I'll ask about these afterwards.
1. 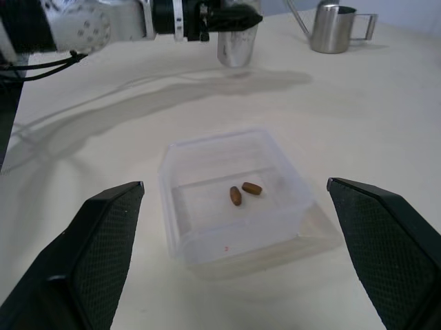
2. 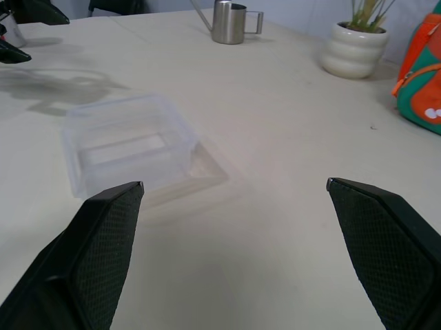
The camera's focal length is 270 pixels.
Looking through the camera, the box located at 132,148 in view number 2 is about 30.3 cm away.
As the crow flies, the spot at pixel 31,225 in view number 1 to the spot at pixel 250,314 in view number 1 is 21.6 cm.
